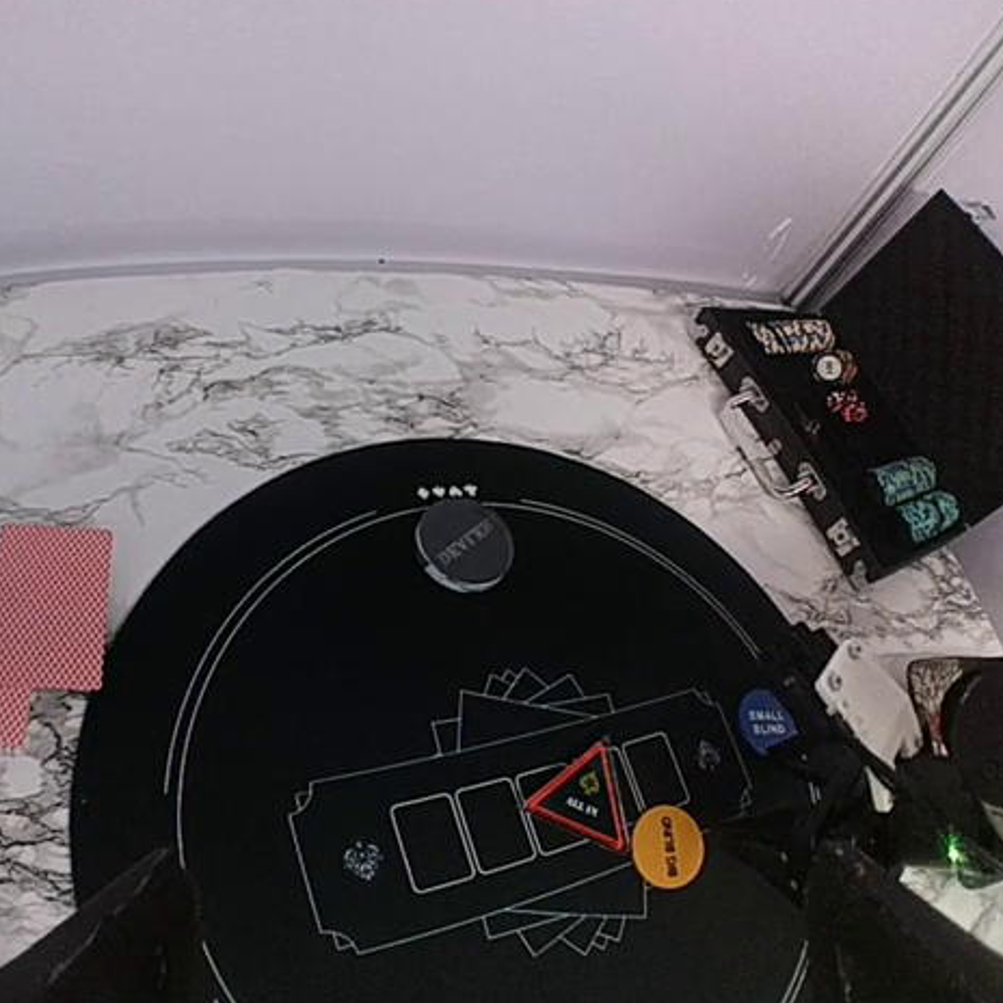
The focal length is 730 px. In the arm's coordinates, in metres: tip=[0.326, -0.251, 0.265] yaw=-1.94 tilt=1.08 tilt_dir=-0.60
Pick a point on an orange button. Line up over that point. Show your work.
Orange button: at (669, 846)
Going straight down, the gripper lands at: (289, 933)
Gap right in the picture ~ 0.207 m
Gap up in the picture ~ 0.051 m
Picture right, in the arm's axes = (cos(yaw), sin(yaw)) = (cos(-1.94), sin(-1.94)) = (-0.361, -0.933)
Picture up, in the arm's axes = (-sin(yaw), cos(yaw)) = (0.933, -0.361)
Move = gap right * picture right + gap up * picture up = 0.207 * (-0.361, -0.933) + 0.051 * (0.933, -0.361) = (-0.027, -0.212) m
New position = tip + move = (0.326, -0.251) + (-0.027, -0.212) = (0.299, -0.463) m
Distance to move = sqrt((-0.027)**2 + (-0.212)**2) = 0.214 m
Lined up already (within 0.02 m)? 0.214 >= 0.02, so no
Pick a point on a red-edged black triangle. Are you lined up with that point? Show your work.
Red-edged black triangle: at (578, 803)
Going straight down, the gripper lands at: (289, 933)
Gap right in the picture ~ 0.151 m
Gap up in the picture ~ 0.076 m
Picture right, in the arm's axes = (cos(yaw), sin(yaw)) = (cos(-1.94), sin(-1.94)) = (-0.361, -0.933)
Picture up, in the arm's axes = (-sin(yaw), cos(yaw)) = (0.933, -0.361)
Move = gap right * picture right + gap up * picture up = 0.151 * (-0.361, -0.933) + 0.076 * (0.933, -0.361) = (0.016, -0.168) m
New position = tip + move = (0.326, -0.251) + (0.016, -0.168) = (0.342, -0.419) m
Distance to move = sqrt(0.016**2 + (-0.168)**2) = 0.169 m
Lined up (within 0.02 m)? 0.169 >= 0.02, so no
